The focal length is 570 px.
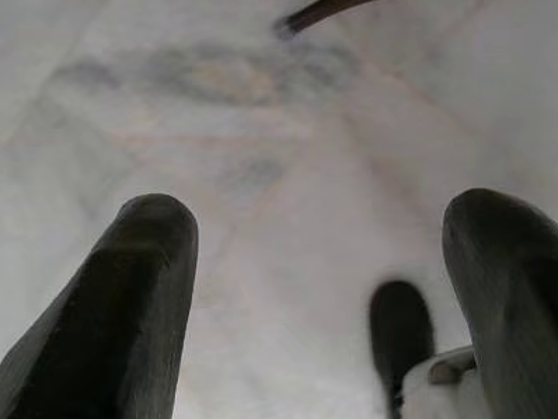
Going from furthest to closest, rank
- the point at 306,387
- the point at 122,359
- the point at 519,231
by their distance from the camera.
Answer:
the point at 306,387, the point at 519,231, the point at 122,359

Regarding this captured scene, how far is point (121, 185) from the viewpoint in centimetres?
69.7

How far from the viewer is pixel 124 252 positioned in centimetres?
7.4

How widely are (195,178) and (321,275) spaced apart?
0.620 ft

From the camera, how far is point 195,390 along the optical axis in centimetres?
66.2

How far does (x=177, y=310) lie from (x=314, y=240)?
582 mm

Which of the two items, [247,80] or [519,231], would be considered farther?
[247,80]

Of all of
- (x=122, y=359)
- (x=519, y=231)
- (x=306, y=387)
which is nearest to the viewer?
(x=122, y=359)

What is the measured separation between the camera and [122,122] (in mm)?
705

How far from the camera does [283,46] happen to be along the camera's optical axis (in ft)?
2.25

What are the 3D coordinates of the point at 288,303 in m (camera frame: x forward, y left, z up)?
(0.657, -0.010, -0.108)

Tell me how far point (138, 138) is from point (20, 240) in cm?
19.5

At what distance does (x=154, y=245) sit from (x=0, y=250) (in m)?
0.72

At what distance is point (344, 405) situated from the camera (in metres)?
0.64

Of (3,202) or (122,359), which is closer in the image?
(122,359)

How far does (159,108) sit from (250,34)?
0.14 m

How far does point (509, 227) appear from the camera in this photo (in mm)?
84

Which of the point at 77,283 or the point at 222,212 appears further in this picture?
the point at 222,212

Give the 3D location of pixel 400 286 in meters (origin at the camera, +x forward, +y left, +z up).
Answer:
(0.643, -0.137, -0.087)

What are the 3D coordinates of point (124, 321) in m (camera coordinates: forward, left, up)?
(0.064, 0.017, -0.012)

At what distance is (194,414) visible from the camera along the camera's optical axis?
2.167 feet

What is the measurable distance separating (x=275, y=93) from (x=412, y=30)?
17.9 cm

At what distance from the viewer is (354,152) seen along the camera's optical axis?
2.179 feet
